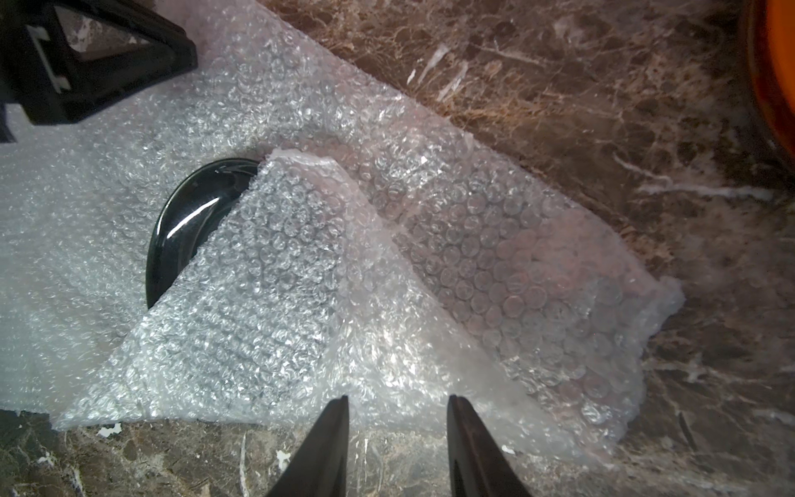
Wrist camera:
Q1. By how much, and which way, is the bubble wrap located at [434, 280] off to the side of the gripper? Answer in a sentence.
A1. The horizontal offset in the image from the tool tip to the bubble wrap located at [434, 280] is 22 mm to the right.

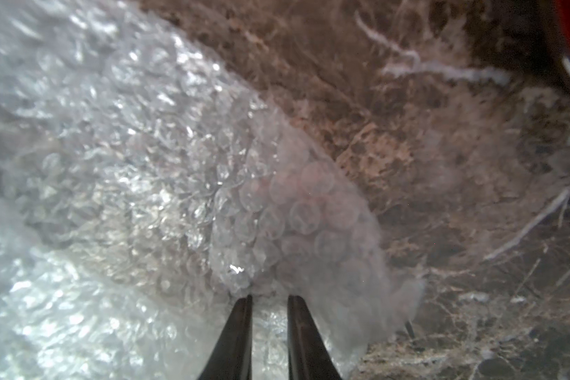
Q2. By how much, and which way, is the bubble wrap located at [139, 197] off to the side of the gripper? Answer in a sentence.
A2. The horizontal offset in the image from the tool tip to the bubble wrap located at [139, 197] is 47 mm to the left.

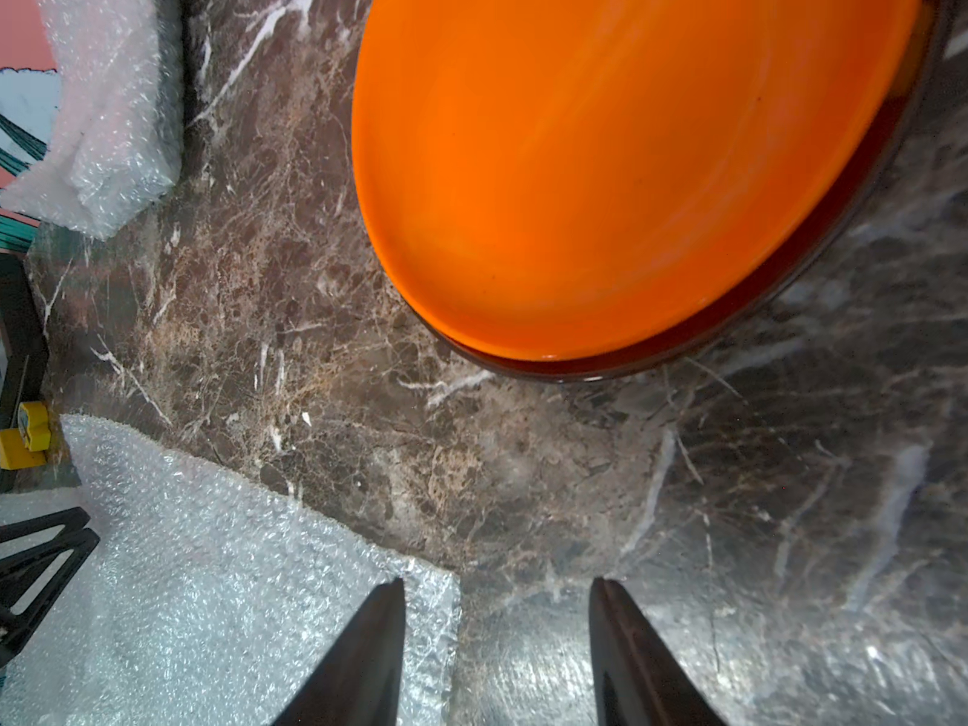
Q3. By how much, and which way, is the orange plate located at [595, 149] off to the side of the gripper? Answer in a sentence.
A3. The horizontal offset in the image from the tool tip to the orange plate located at [595, 149] is 30 mm to the right.

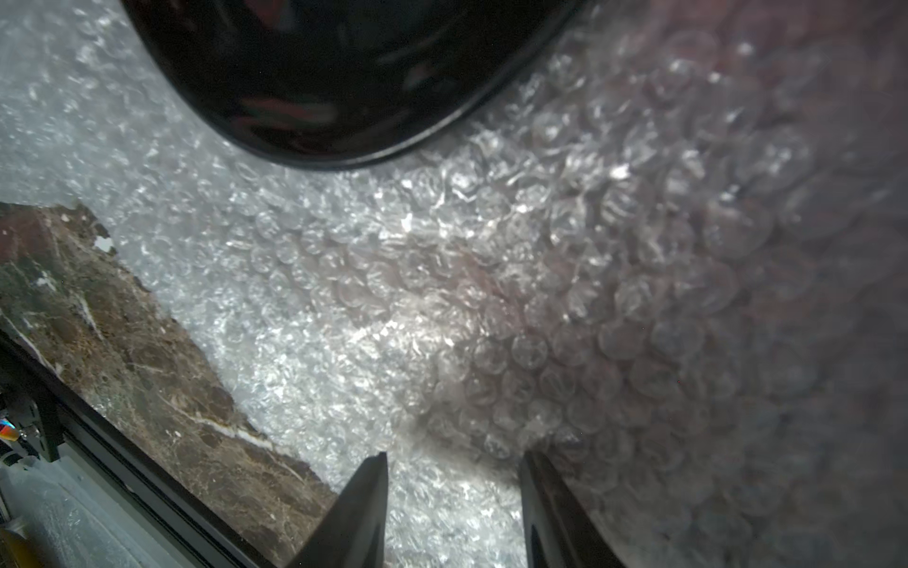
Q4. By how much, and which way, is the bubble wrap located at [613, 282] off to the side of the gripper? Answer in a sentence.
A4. The horizontal offset in the image from the tool tip to the bubble wrap located at [613, 282] is 37 mm to the right.

